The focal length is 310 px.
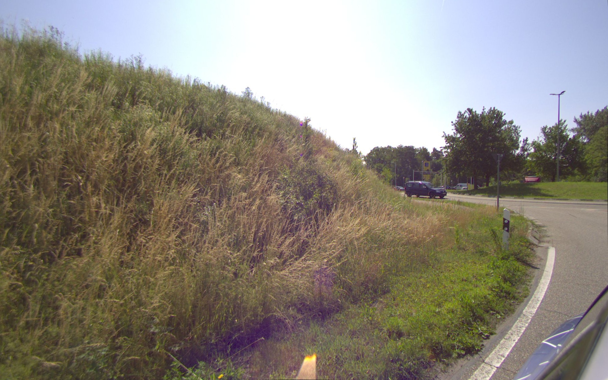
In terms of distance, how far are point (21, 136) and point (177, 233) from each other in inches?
114

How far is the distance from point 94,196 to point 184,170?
1.47 m

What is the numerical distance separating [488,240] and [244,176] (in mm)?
6779

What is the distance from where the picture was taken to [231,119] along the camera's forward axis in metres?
9.48

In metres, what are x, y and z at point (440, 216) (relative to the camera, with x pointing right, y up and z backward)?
(4.77, -1.00, -10.70)

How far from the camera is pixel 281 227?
18.3ft

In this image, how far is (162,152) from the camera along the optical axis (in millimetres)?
6185

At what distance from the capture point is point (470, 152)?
3797 cm

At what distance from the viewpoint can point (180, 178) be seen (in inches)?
202

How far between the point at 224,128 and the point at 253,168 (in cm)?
218

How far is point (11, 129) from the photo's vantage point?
5029mm

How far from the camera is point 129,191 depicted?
5329mm

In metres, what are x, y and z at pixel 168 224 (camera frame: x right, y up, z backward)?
(-1.90, -0.54, -4.55)

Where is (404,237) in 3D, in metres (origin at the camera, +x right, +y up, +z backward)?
(2.62, -1.22, -7.85)

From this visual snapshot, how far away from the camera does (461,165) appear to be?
37773 mm

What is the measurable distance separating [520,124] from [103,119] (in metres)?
52.1

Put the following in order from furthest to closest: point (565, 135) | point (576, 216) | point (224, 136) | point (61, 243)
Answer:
point (565, 135) > point (576, 216) > point (224, 136) > point (61, 243)

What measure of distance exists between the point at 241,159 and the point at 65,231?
4.07 meters

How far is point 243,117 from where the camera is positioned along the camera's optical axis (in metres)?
9.08

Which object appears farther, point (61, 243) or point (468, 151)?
point (468, 151)

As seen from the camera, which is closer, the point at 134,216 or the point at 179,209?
the point at 134,216

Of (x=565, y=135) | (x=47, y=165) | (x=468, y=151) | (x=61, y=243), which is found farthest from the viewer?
(x=565, y=135)

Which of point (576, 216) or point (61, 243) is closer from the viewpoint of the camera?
point (61, 243)
